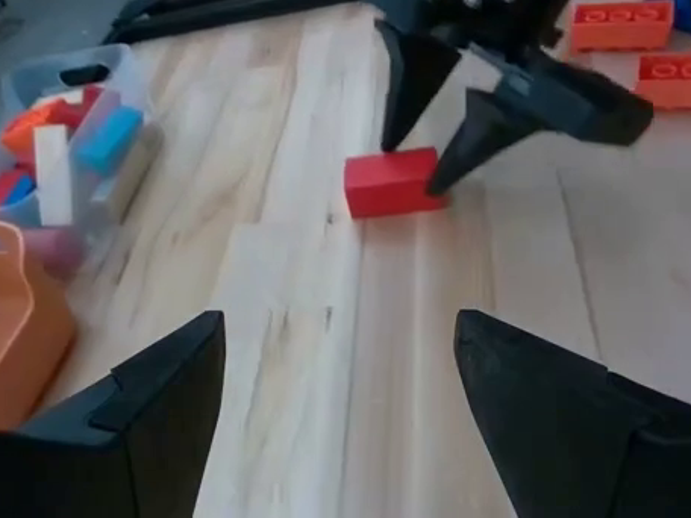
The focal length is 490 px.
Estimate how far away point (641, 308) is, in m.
0.246
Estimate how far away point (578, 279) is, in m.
0.265
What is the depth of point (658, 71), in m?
0.317
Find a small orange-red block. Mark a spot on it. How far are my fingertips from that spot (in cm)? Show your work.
Where the fingertips would meet: pixel (339, 335), depth: about 11.0 cm
Small orange-red block: pixel (385, 177), depth: about 31.0 cm
Forward = object depth - fingertip depth = 31.0 - 11.0 = 20.0 cm
Right of the fingertips: about 4.8 cm
Down from the fingertips: about -6.4 cm
Straight-line distance = sqrt(forward^2 + right^2 + down^2) = sqrt(20.0^2 + 4.8^2 + (-6.4)^2) = 21.5 cm
